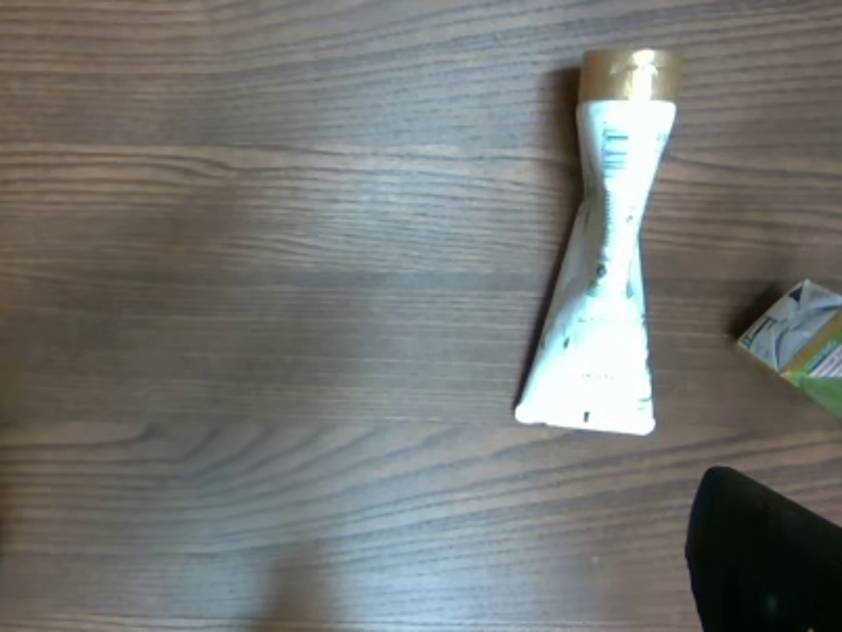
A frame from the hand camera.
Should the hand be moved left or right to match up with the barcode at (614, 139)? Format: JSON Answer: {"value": "right"}
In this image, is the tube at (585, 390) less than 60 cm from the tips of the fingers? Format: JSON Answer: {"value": true}
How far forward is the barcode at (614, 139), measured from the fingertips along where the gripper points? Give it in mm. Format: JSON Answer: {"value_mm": 260}
